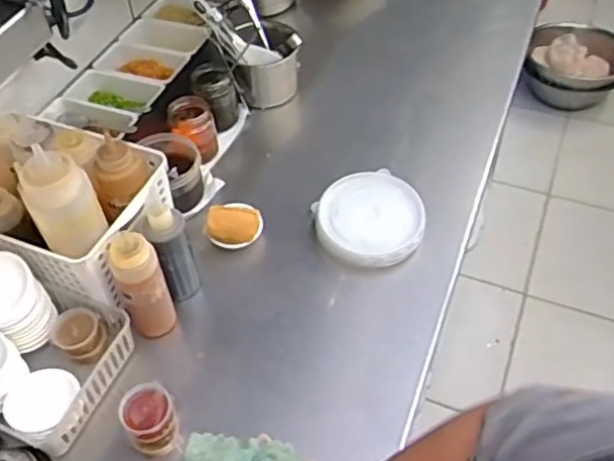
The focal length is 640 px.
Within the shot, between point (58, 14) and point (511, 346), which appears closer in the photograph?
point (58, 14)

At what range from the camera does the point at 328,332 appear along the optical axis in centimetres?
76.3

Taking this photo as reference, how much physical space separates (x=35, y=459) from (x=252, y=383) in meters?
0.235

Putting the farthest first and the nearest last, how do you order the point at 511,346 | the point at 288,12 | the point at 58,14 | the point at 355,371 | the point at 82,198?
the point at 511,346 → the point at 288,12 → the point at 355,371 → the point at 82,198 → the point at 58,14

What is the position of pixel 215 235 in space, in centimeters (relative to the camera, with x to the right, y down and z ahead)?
(-11.6, 0.6, 80.8)

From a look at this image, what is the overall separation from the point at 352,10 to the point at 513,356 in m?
0.980

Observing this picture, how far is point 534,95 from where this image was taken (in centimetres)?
216.8

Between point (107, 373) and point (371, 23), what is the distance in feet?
2.705

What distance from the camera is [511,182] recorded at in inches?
76.28

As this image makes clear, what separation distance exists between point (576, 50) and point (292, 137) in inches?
60.00

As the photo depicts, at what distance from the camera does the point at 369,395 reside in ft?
2.345

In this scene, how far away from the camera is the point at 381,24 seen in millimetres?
1206

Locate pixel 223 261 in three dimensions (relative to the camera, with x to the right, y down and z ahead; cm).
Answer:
(-10.7, 4.0, 82.3)

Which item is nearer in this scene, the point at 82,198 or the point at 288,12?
the point at 82,198

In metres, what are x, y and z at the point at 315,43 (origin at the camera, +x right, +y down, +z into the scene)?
(0.016, -0.372, 1.281)

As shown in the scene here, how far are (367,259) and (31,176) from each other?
399 millimetres

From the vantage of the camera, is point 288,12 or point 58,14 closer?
point 58,14

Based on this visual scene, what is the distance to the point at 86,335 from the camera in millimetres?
721

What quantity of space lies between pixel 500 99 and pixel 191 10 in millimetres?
514

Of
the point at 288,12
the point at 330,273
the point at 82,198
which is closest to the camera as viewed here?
the point at 82,198

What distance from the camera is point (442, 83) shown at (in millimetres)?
1149

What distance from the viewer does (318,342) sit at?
0.753 metres

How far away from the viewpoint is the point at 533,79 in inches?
85.33
